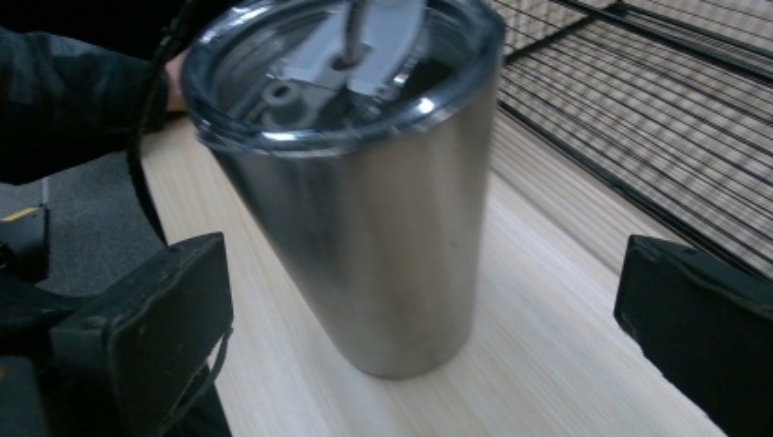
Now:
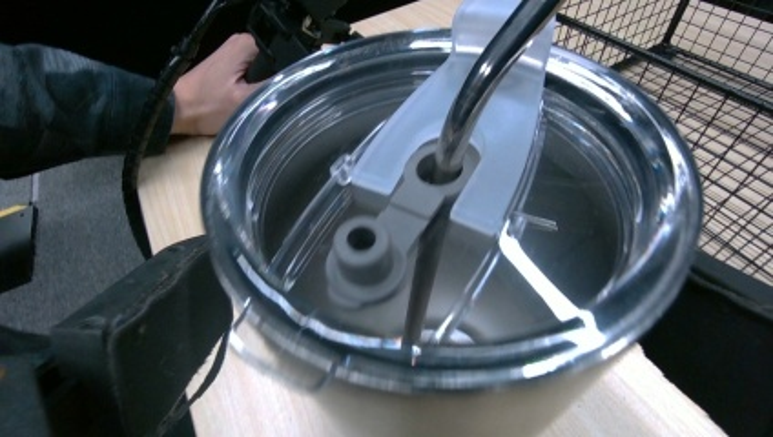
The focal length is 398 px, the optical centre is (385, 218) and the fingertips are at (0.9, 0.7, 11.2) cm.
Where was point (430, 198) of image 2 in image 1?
[336, 78]
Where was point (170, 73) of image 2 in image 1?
[163, 52]
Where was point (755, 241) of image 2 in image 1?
[699, 173]
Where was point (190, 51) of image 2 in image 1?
[179, 31]
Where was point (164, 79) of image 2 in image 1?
[158, 57]
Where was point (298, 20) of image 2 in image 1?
out of view
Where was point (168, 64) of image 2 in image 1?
[160, 44]
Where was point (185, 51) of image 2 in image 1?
[175, 31]
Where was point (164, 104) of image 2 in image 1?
[160, 82]
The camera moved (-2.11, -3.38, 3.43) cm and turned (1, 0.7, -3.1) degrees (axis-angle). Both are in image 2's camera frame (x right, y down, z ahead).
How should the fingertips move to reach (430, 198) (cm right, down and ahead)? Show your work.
Same point in image 1: (336, 78)
Lens distortion: small
With the camera's turn undone = (336, 78) rotated by (-1, -0.7, 3.1) degrees = (339, 83)
Shift in y = 83 - 198 = -115 px
Pixels from centre = 83 - 218 = -135 px
Depth = (focal length · move down - pixels from centre · move ahead) / shift = (398 · (-3.38) - (-135) · 3.43) / (-115) = (-1345.24 - (-463.05)) / (-115) = -882.19 / (-115) = 7.7 cm
Right of the camera = (x - centre x) · depth / focal length = (430 - 385) · 7.7 / 398 = 0.9 cm
Down from the camera = (y - centre y) · depth / focal length = (198 - 218) · 7.7 / 398 = -0.4 cm
From the fingertips = (right, down, depth) - fingertips = (0.9, -0.4, 7.7) - (0.9, 0.7, 11.2) = (0.0, -1.1, -3.5) cm
Would the fingertips close on that exact spot? no
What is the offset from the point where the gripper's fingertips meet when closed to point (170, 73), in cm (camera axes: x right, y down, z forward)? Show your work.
Same point in image 1: (163, 52)
Lens distortion: small
With the camera's turn undone = (163, 52) rotated by (-1, -0.7, 3.1) degrees = (167, 47)
Shift in y = 47 - 73 = -26 px
Pixels from centre = 47 - 218 = -171 px
Depth = (focal length · move down - pixels from centre · move ahead) / shift = (398 · (-3.38) - (-171) · 3.43) / (-26) = (-1345.24 - (-586.53)) / (-26) = -758.71 / (-26) = 29.2 cm
Right of the camera ≈ -15.9 cm
Down from the camera ≈ -10.8 cm
From the fingertips = (right, down, depth) - fingertips = (-15.9, -10.8, 29.2) - (0.9, 0.7, 11.2) = (-16.8, -11.5, 18.0) cm
Would the fingertips close on that exact spot? no
